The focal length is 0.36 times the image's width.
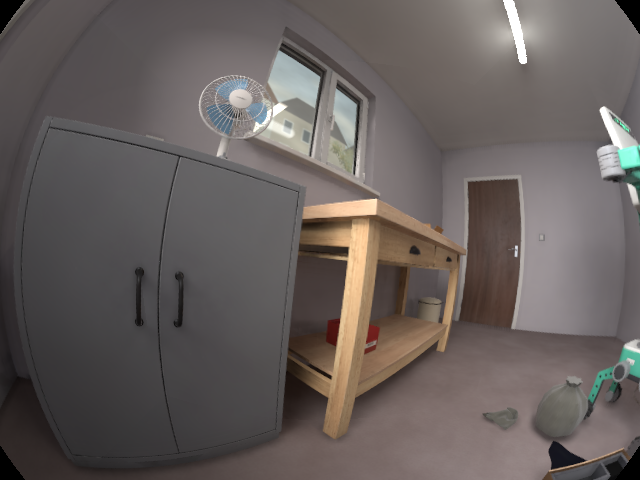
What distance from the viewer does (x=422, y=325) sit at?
157.2 centimetres

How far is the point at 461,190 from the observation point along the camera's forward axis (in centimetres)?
285.7

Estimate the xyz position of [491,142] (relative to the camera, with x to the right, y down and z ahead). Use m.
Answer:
(2.468, -1.403, 2.440)

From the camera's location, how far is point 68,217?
25.2 cm

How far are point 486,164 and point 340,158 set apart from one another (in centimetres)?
255.6

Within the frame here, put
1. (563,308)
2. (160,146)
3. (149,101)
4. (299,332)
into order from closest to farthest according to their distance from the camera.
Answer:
(160,146) → (149,101) → (299,332) → (563,308)

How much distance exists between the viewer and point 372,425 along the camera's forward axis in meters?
0.726

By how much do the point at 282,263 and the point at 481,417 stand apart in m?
1.162

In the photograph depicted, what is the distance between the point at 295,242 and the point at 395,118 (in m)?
2.044

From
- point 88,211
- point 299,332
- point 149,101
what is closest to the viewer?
point 88,211

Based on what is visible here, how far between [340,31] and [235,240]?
6.476 ft

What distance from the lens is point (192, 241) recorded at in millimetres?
455

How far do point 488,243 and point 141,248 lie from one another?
3.386m

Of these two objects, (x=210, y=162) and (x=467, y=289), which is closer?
(x=210, y=162)

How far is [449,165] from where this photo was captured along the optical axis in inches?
118.77

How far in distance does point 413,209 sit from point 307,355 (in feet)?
6.195

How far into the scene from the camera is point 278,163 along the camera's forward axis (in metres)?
1.128

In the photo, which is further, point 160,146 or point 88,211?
point 160,146

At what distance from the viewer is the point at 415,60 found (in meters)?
1.528

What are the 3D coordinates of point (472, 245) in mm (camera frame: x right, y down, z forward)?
(2098, 76, 2672)

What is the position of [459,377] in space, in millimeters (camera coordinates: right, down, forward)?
(901, 888, 1101)

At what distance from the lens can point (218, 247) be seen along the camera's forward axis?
1.638 feet

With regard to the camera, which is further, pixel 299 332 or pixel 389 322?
pixel 389 322
